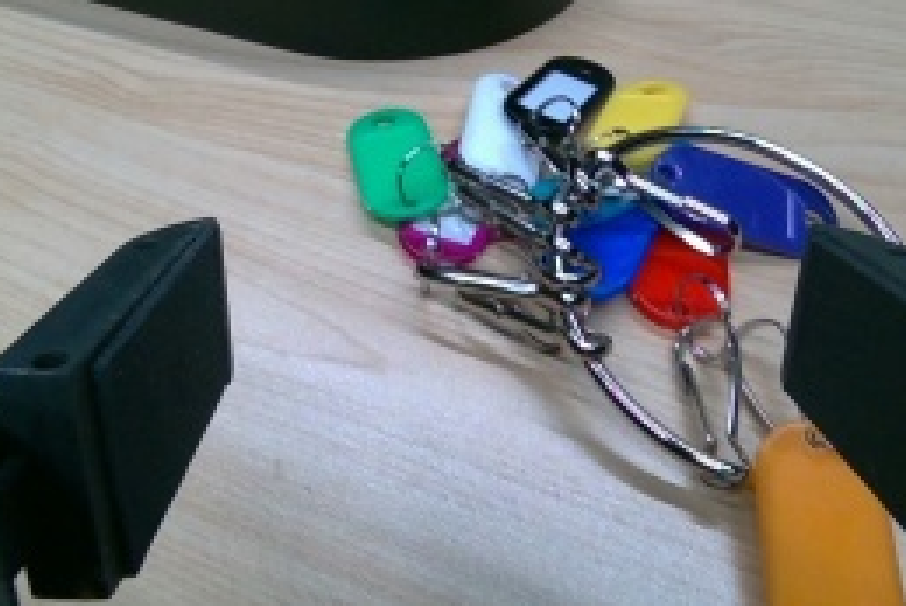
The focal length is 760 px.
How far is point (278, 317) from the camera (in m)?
0.167
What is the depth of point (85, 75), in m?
0.231
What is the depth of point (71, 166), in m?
0.201
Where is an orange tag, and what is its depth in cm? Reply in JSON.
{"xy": [834, 579], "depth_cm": 12.1}
